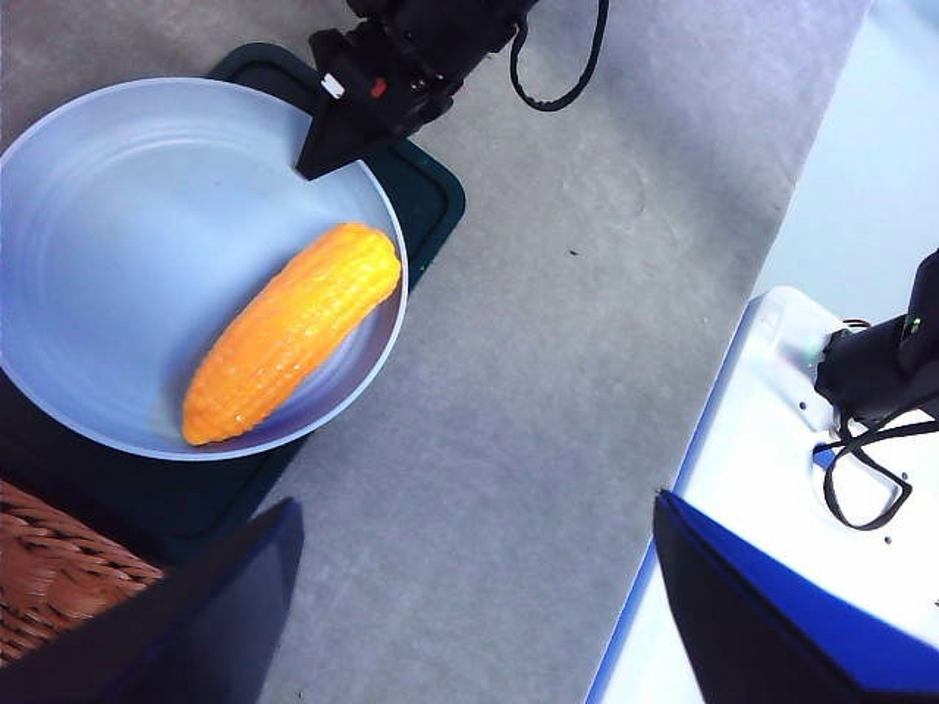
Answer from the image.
> Before I go further, how long is the corn seen at [288, 330]?
~5.5 inches
> How far should the jaws open to grab the corn seen at [288, 330]?
~1.8 inches
